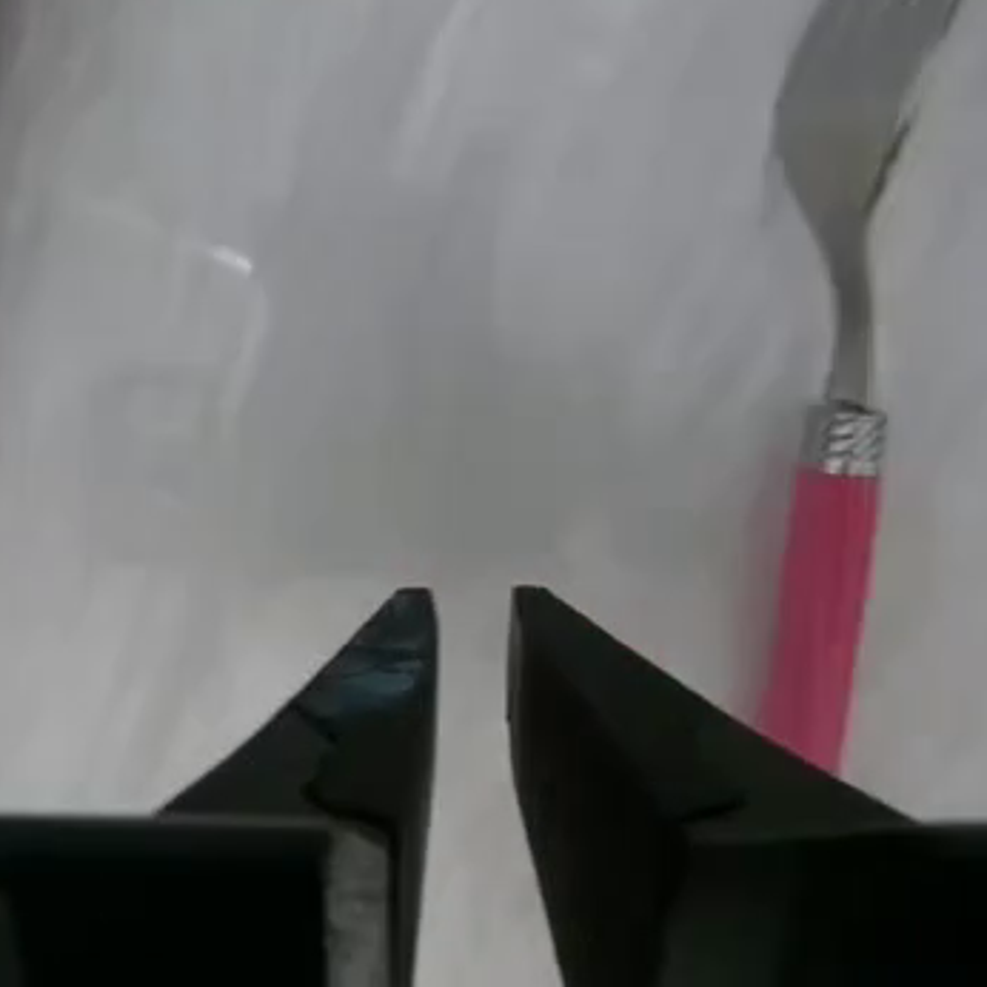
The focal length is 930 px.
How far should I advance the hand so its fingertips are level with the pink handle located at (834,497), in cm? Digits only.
2.9

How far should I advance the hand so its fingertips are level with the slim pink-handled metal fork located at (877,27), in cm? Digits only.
4.2

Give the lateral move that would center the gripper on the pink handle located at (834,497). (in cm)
right by 5.6

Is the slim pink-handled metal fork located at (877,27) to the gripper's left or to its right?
right

